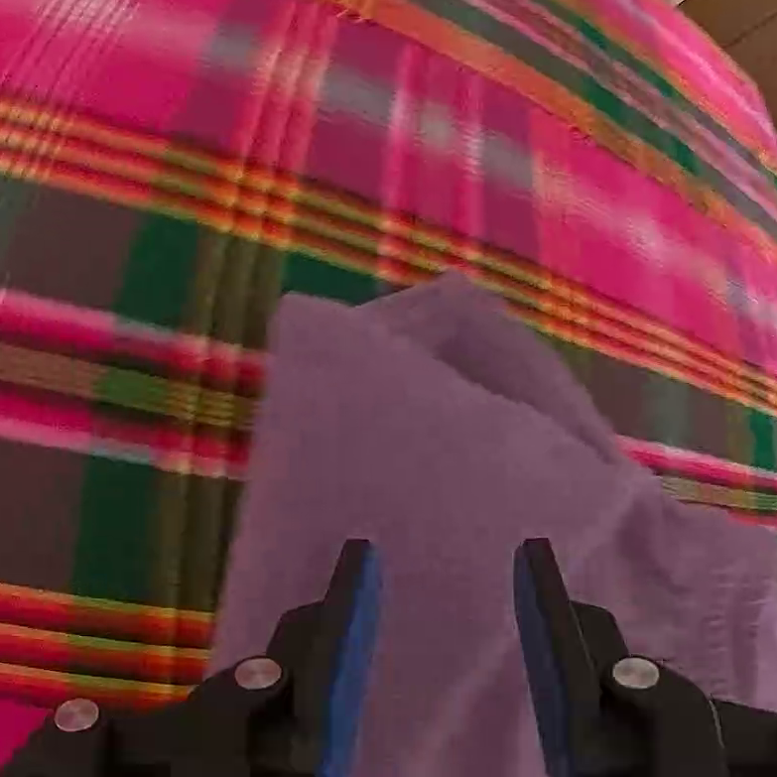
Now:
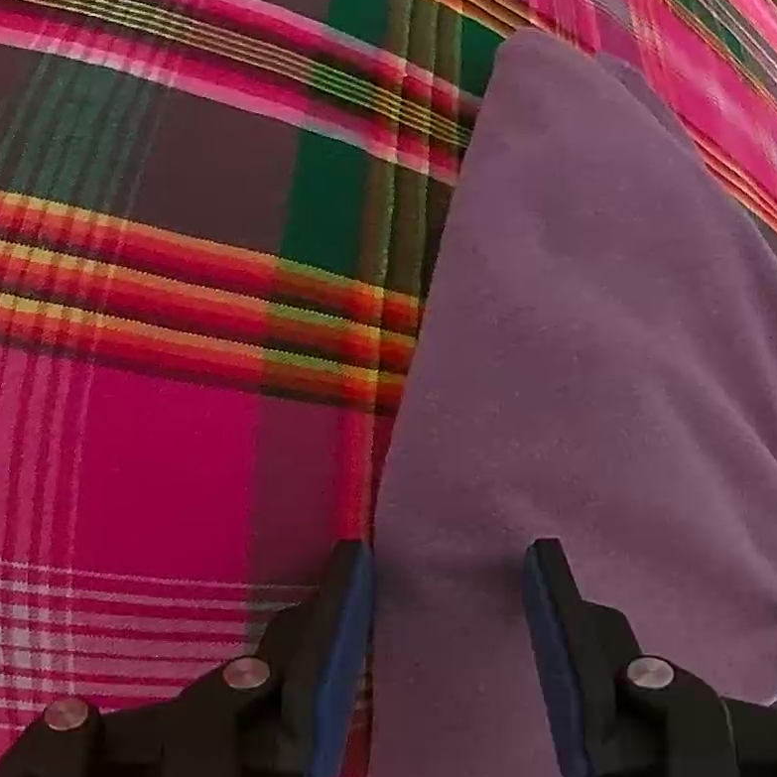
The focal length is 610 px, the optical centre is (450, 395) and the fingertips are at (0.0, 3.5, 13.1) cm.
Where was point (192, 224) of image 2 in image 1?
out of view
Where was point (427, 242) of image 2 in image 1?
[219, 553]
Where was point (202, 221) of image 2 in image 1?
[4, 566]
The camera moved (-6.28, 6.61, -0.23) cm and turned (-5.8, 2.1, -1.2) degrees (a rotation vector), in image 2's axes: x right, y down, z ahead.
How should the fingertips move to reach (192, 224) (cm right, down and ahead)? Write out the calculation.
In image 1: out of view, so can't triangulate
Depth ≈ 11.9 cm
Right of the camera ≈ -5.6 cm
Down from the camera ≈ -3.7 cm
From the fingertips = (right, down, depth) - fingertips = (-5.6, -3.7, 11.9) - (0.0, 3.5, 13.1) = (-5.6, -7.2, -1.2) cm
Would closing now pinch that exact spot? no
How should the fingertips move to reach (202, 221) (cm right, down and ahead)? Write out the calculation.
In image 1: (4, 566)
Lens distortion: too large to triangulate
Depth ≈ 12.0 cm
Right of the camera ≈ -5.3 cm
Down from the camera ≈ -3.8 cm
From the fingertips = (right, down, depth) - fingertips = (-5.3, -3.8, 12.0) - (0.0, 3.5, 13.1) = (-5.3, -7.3, -1.1) cm
Would closing now pinch that exact spot? no
